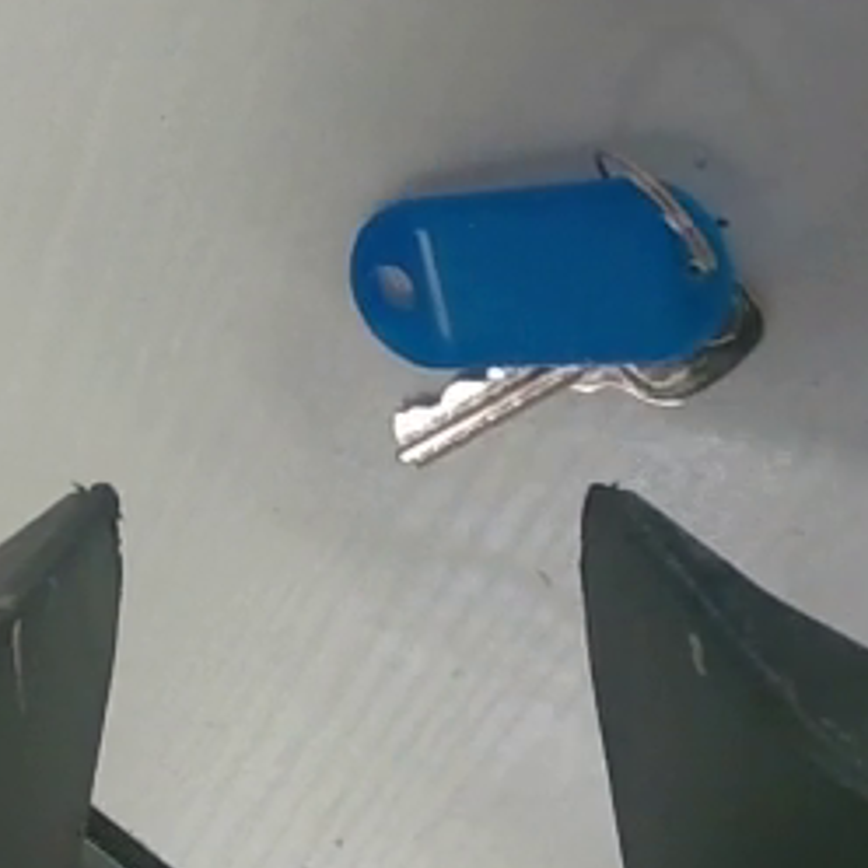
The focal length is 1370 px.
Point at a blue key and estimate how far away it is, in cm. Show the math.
Pixel: (572, 271)
Edge pixels: (351, 283), (729, 266)
Size in the image = sqrt((729 - 351)^2 + (283 - 266)^2) = 378 px
Real size ≈ 4.6 cm
Depth = focal length * real size / size in the image = 1370 * 4.6 / 378 = 16.7 cm
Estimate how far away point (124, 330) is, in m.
0.194
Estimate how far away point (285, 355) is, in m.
0.184
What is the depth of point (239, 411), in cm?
19.1
